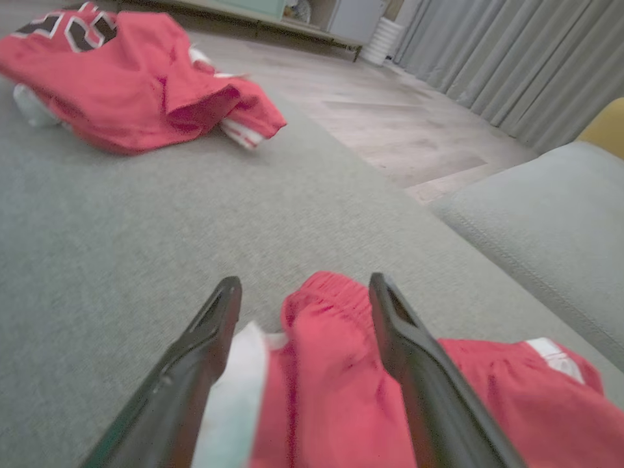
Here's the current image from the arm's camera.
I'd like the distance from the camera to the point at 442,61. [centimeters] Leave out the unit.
338.5
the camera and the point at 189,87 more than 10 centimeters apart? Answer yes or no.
yes
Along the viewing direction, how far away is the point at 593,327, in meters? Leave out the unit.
0.412
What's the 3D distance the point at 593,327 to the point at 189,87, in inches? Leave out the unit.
21.5
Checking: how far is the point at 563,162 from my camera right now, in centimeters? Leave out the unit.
105.9
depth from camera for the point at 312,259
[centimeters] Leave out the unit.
21.8
